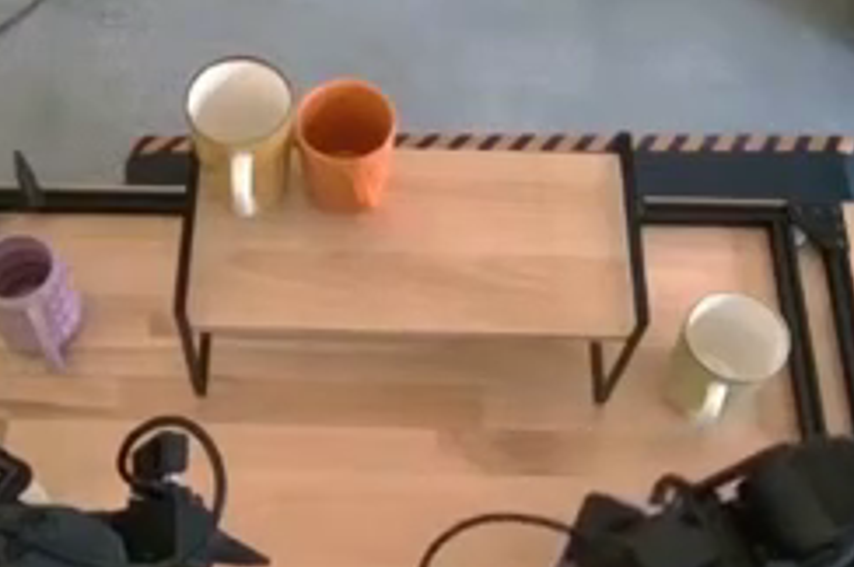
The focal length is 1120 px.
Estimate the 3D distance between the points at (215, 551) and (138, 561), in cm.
10.2
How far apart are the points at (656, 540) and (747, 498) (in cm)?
6.2
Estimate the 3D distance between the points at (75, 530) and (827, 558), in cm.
44.3
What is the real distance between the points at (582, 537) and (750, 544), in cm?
12.1
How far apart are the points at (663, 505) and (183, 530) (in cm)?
38.9
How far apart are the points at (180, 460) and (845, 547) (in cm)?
42.2
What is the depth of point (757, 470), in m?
0.688
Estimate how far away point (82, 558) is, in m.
0.614
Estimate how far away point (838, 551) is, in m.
0.672
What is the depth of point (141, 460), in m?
0.763
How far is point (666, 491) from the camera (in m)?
0.867
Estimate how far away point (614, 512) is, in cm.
81.9
